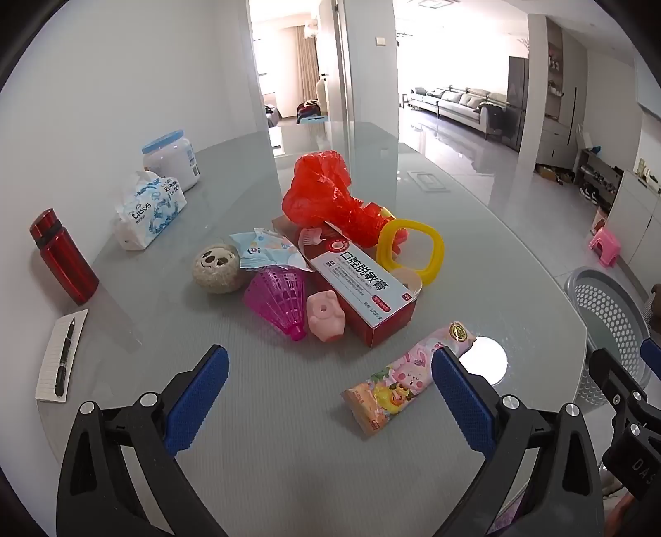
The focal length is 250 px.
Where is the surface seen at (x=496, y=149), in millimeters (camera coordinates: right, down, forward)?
(2603, -1999, 2971)

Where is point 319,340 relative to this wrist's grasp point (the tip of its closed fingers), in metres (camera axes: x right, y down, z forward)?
(-0.011, 0.026, 0.110)

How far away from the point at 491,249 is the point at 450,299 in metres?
0.127

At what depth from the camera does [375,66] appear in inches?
62.79

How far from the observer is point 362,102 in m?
1.846

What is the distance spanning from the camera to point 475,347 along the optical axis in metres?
0.214

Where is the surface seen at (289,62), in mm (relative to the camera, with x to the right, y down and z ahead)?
(-918, -4816, 4112)

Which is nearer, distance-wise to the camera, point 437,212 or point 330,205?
point 330,205

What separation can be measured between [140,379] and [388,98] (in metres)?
2.472

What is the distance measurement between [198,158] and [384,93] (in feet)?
5.989

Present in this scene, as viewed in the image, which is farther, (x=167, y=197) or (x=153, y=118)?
(x=153, y=118)

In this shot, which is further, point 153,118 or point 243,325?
point 153,118

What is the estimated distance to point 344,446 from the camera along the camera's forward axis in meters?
0.168

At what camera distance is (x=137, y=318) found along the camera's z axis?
27.3 cm

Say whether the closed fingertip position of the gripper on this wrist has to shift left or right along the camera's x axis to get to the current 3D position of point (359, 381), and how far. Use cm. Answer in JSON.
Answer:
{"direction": "right", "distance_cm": 2.5}

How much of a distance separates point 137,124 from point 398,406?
107.2 centimetres

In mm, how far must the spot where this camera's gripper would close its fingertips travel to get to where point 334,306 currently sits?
94

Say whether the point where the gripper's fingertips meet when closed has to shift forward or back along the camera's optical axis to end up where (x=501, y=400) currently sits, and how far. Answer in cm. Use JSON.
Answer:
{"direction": "back", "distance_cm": 6.9}

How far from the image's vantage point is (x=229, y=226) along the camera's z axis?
1.327ft

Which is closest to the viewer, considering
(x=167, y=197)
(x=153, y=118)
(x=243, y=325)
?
(x=243, y=325)

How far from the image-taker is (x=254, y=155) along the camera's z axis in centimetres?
68.9

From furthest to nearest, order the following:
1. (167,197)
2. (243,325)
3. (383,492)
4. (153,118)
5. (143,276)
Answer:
(153,118) → (167,197) → (143,276) → (243,325) → (383,492)

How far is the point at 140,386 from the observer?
0.205 m

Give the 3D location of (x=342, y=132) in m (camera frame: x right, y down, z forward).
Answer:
(0.041, -0.510, 0.791)

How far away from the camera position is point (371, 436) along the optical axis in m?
0.171

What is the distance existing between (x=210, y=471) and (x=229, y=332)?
14.7 cm
